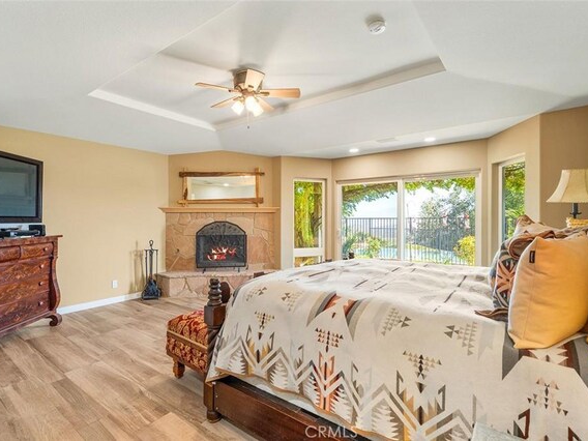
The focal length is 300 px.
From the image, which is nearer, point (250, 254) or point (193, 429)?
point (193, 429)

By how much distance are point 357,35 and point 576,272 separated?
1.90 meters

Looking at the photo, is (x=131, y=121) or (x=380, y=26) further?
(x=131, y=121)

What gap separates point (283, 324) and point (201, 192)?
403 cm

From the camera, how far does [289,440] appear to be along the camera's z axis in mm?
1506

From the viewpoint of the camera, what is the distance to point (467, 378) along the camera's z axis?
1116 millimetres

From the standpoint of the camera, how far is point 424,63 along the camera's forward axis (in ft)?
8.13

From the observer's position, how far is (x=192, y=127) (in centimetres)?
388

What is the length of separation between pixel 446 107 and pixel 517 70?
31.3 inches

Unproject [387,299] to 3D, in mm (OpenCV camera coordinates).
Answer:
(457, 388, 1474)

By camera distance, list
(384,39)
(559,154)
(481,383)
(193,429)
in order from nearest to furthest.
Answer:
(481,383) → (193,429) → (384,39) → (559,154)

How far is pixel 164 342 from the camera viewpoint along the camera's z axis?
2.97 m

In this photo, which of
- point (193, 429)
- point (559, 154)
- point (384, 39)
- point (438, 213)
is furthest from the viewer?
point (438, 213)

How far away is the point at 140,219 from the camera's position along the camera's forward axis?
4.72 metres

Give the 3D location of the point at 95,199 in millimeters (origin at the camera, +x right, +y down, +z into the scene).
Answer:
(-2829, -303, 4179)

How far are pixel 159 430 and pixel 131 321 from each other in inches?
84.7

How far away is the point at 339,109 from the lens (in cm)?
327

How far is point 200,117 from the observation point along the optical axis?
3769 millimetres

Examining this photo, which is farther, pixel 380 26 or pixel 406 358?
pixel 380 26

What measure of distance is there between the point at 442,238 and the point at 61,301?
216 inches

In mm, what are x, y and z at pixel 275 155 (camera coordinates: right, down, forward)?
(-328, -1148, 5282)

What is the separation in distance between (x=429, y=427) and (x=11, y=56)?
3298 millimetres

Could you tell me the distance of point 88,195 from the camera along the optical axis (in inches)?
161
